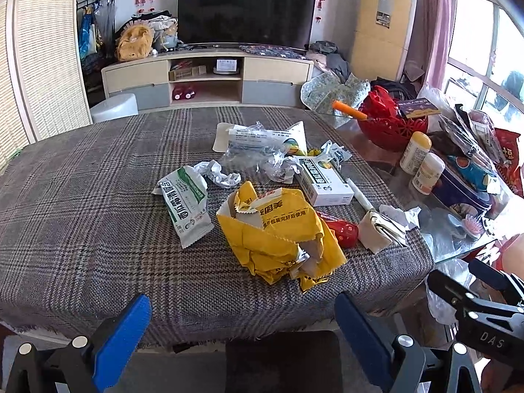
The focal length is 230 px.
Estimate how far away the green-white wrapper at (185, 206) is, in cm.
27.4
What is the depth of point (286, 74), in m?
1.26
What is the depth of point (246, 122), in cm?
48.1
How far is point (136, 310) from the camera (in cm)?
9.4
